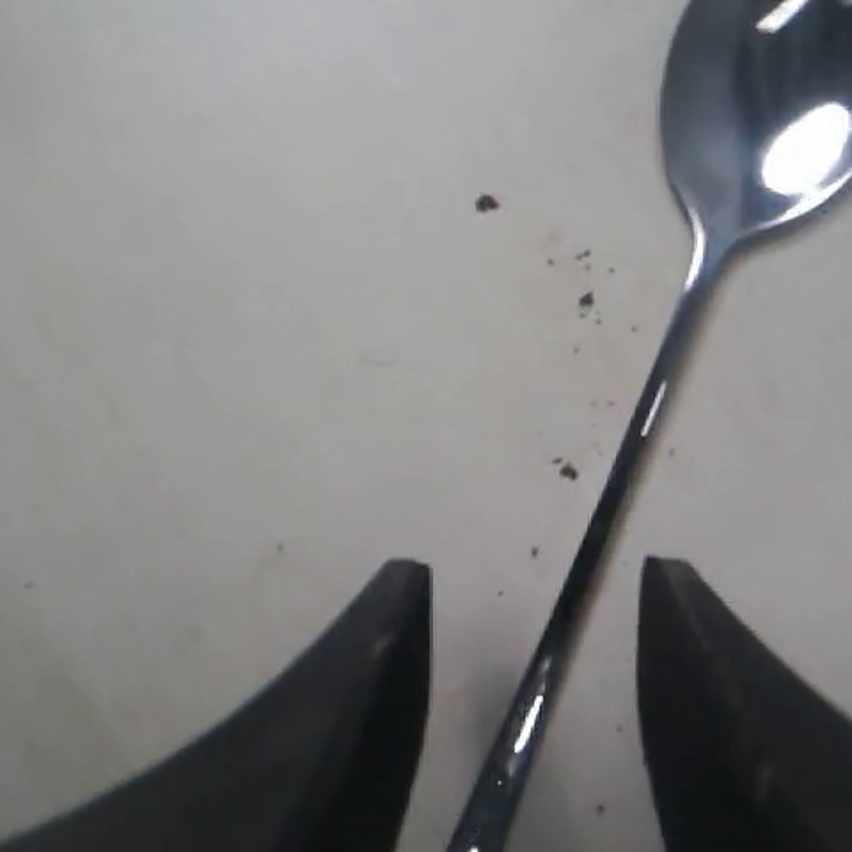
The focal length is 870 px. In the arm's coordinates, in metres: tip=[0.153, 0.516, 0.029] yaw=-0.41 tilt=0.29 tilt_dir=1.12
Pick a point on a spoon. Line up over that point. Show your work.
Spoon: at (783, 89)
Spot straight below the gripper: (533, 556)
Offset right in the image ≈ 0.041 m
Offset up in the image ≈ 0.082 m
Image right, in the arm's axes = (cos(yaw), sin(yaw)) = (cos(-0.41), sin(-0.41)) = (0.917, -0.399)
Image up, in the arm's axes = (-sin(yaw), cos(yaw)) = (0.399, 0.917)
Move = offset right × image right + offset up × image up = 0.041 × (0.917, -0.399) + 0.082 × (0.399, 0.917) = (0.070, 0.059) m
Target = tip + move = (0.153, 0.516) + (0.070, 0.059) = (0.223, 0.575) m
Length of the move = √(0.070² + 0.059²) = 0.092 m
Lined up already (within 0.02 m)? 0.092 ≥ 0.02, so no
